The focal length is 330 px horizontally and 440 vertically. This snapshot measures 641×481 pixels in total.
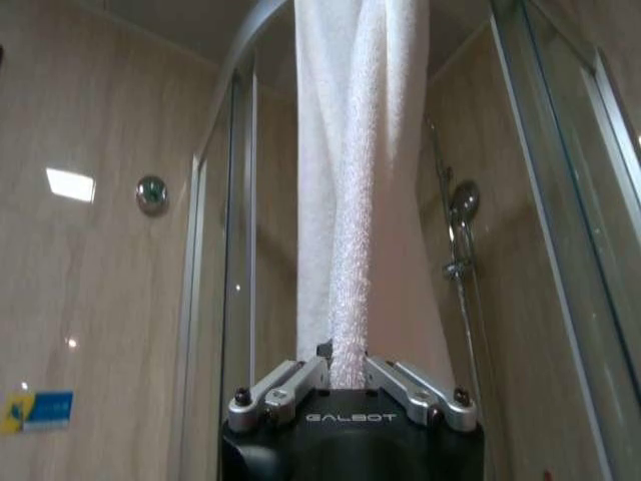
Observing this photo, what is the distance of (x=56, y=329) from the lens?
30.26 inches

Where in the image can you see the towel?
(356, 199)

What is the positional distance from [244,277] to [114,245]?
50.9 centimetres

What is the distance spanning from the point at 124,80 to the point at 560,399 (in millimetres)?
1428

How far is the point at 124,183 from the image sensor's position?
0.960 m

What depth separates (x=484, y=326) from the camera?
3.283 ft

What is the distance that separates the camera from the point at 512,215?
0.969 m

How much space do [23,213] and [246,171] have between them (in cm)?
59.8

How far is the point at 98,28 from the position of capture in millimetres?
1021

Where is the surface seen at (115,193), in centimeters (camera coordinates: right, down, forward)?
(-61.9, -11.9, 94.0)

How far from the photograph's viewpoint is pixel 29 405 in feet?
2.280

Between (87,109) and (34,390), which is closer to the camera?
(34,390)

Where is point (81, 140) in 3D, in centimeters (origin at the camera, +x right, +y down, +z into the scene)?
(-71.5, -23.5, 93.2)

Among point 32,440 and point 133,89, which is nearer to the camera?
point 32,440

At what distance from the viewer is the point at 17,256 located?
30.52 inches

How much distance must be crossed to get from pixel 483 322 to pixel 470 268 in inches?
5.34

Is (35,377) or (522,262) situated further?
(522,262)

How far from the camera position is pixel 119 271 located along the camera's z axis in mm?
880
